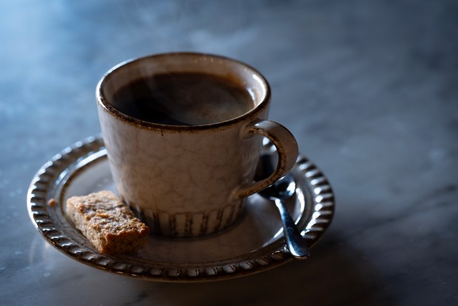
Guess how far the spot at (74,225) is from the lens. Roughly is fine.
about 44 cm
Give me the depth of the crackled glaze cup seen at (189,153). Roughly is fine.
about 41 cm
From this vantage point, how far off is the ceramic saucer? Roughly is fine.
about 43 cm
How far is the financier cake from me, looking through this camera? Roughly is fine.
about 43 cm
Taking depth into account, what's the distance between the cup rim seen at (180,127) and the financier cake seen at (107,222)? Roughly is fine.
about 6 cm
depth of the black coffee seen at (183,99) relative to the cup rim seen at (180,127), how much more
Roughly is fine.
about 7 cm
